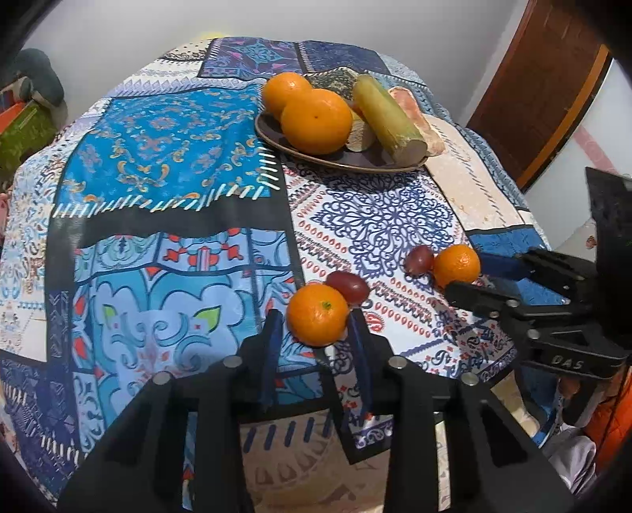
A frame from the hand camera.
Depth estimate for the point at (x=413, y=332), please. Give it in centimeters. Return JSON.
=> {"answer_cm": 14.4}
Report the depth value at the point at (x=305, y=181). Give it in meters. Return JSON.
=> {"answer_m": 0.200}
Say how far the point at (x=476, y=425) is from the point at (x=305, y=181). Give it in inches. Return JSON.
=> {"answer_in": 7.8}
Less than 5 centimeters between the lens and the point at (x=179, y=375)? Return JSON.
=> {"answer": false}
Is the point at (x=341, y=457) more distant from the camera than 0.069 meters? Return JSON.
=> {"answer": true}
